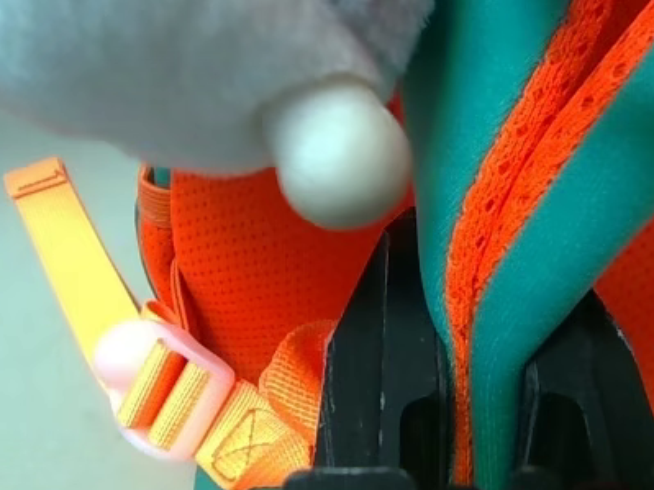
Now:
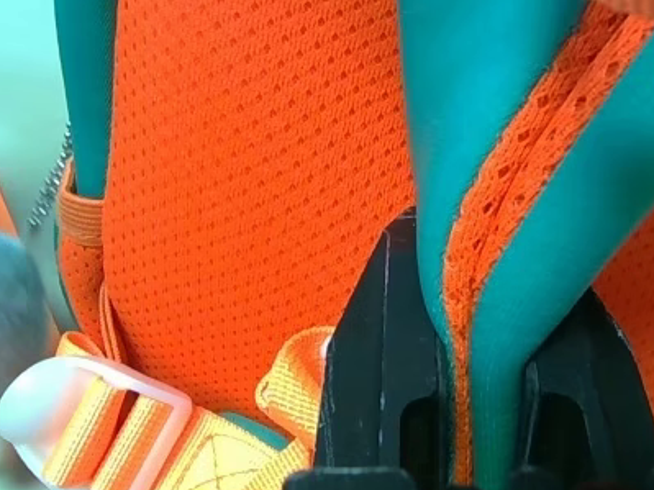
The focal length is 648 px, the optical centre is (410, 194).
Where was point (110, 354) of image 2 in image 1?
[180, 321]
